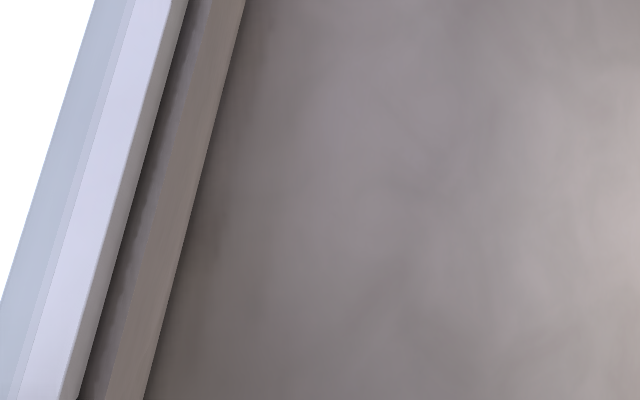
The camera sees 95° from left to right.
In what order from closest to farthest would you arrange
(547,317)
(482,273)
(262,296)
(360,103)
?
(262,296) < (360,103) < (482,273) < (547,317)

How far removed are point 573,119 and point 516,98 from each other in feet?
0.873

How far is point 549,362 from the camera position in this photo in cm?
94.9

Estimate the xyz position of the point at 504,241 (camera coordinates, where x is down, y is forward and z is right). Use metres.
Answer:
(0.128, 0.906, 0.567)

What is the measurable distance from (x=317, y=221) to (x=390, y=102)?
1.245ft

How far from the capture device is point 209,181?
0.649 meters

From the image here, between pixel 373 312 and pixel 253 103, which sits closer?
pixel 253 103

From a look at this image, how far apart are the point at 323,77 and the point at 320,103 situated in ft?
0.221

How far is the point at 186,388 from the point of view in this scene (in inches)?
24.53

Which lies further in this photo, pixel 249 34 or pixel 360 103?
pixel 360 103

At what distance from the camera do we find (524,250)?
930 mm

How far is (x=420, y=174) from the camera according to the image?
0.819 m

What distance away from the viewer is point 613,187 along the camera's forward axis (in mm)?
1074

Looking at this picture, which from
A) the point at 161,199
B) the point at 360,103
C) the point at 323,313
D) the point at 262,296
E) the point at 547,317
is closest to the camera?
the point at 161,199

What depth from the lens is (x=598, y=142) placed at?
3.463ft

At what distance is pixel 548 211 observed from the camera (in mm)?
968

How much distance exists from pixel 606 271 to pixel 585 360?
317 millimetres

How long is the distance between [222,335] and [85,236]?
19.15 inches

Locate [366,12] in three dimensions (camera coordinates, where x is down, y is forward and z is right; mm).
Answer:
(-497, 782, 123)

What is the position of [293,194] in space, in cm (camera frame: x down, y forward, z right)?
(-1.3, 70.7, -6.4)

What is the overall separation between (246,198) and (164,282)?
0.806 feet

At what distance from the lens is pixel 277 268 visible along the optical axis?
69.0 cm
